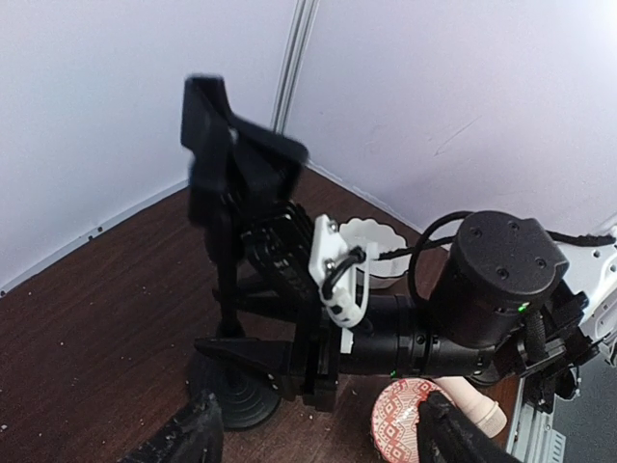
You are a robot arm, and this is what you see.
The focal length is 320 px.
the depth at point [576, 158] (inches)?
18.4 in
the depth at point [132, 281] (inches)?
16.3 in
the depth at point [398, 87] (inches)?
23.7 in
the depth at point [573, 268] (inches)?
7.6 in
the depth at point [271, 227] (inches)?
5.7 in
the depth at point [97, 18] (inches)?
11.4 in
